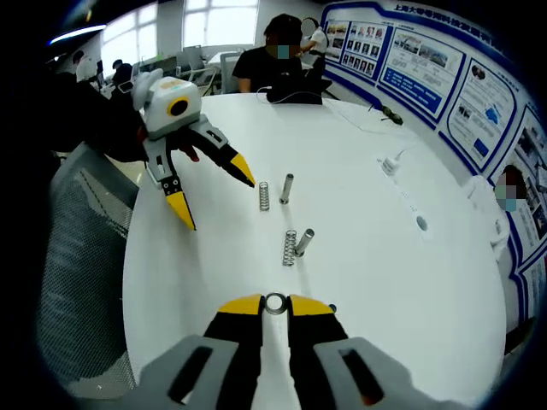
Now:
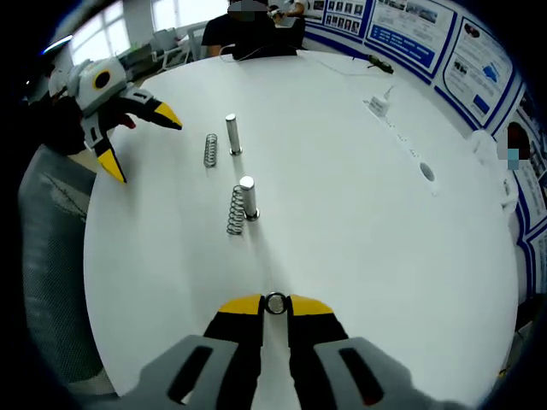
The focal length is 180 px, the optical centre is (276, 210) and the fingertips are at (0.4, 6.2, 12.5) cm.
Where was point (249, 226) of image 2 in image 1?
[297, 260]
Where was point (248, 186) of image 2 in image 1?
[311, 236]
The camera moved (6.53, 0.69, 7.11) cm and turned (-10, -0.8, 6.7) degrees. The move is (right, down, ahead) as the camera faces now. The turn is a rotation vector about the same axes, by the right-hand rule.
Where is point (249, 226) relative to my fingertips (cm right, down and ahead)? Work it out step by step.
Same point in image 1: (297, 260)
Lens distortion: small
Corrected for the turn = (297, 260) rotated by (10, 0.8, -6.7) degrees = (303, 225)
Shift in x = 303 − 249 = 54 px
Pixels from centre = 303 − 276 = 27 px
Depth = (focal length × move right − pixels from centre × move ahead) / shift = (180 × 6.53 − 27 × 7.11) / 54 = (1175.4 − 191.97) / 54 = 983.43 / 54 = 18.2 cm
Right of the camera = (x − centre x) × depth / focal length = (249 − 276) × 18.2 / 180 = -2.7 cm
Down from the camera = (y − centre y) × depth / focal length = (226 − 210) × 18.2 / 180 = 1.6 cm
Offset = (right, down, depth) − fingertips = (-2.7, 1.6, 18.2) − (0.4, 6.2, 12.5) = (-3.1, -4.6, 5.7) cm
Would the fingertips close on that exact spot? no
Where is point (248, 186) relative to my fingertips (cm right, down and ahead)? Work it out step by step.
Same point in image 1: (311, 236)
Lens distortion: small
Corrected for the turn = (311, 236) rotated by (10, 0.8, -6.7) degrees = (314, 200)
Shift in x = 314 − 248 = 66 px
Pixels from centre = 314 − 276 = 38 px
Depth = (focal length × move right − pixels from centre × move ahead) / shift = (180 × 6.53 − 38 × 7.11) / 66 = (1175.4 − 270.18) / 66 = 905.22 / 66 = 13.7 cm
Right of the camera = (x − centre x) × depth / focal length = (248 − 276) × 13.7 / 180 = -2.1 cm
Down from the camera = (y − centre y) × depth / focal length = (186 − 210) × 13.7 / 180 = -1.8 cm
Offset = (right, down, depth) − fingertips = (-2.1, -1.8, 13.7) − (0.4, 6.2, 12.5) = (-2.5, -8.0, 1.2) cm
Would the fingertips close on that exact spot? no
